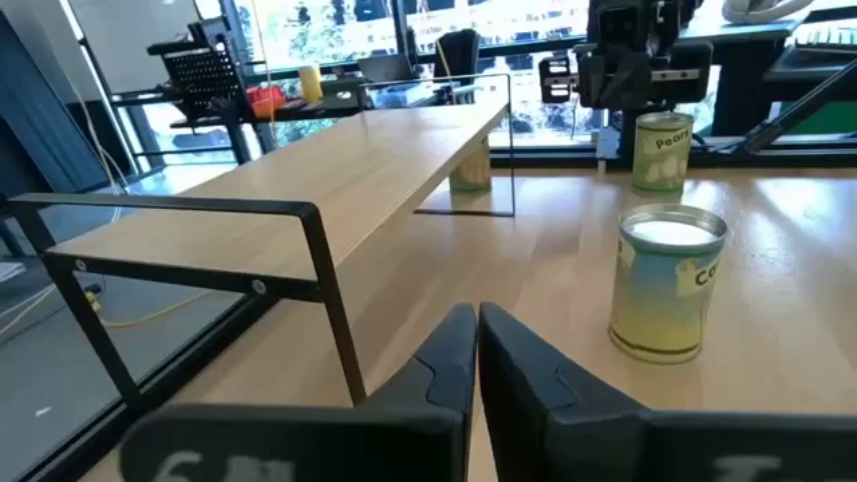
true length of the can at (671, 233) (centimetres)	11.6
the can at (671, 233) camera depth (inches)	11.7
